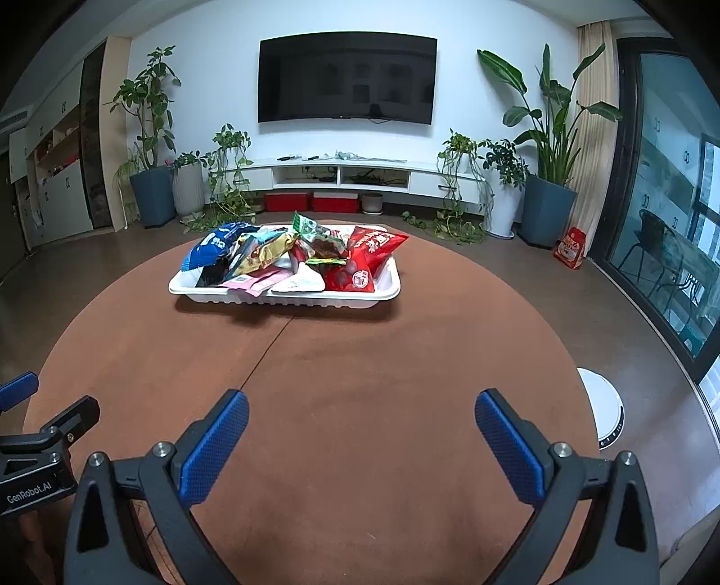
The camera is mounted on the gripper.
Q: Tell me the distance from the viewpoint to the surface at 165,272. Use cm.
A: 34.0 cm
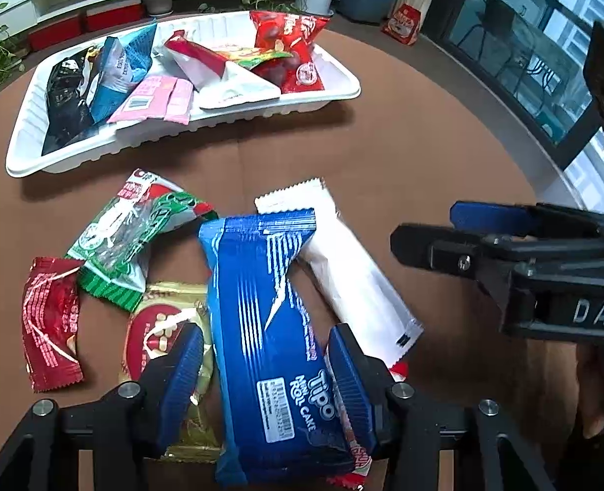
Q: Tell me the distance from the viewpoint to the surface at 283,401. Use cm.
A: 10.9 cm
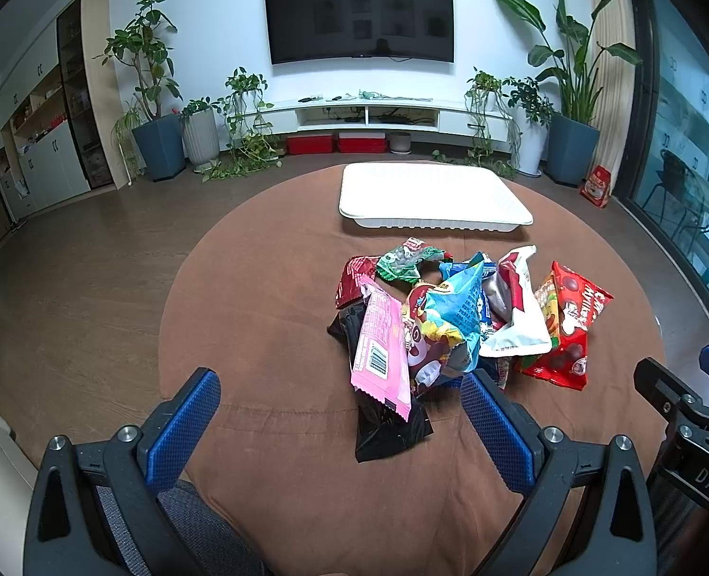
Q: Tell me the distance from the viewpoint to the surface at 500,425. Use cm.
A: 7.3 cm
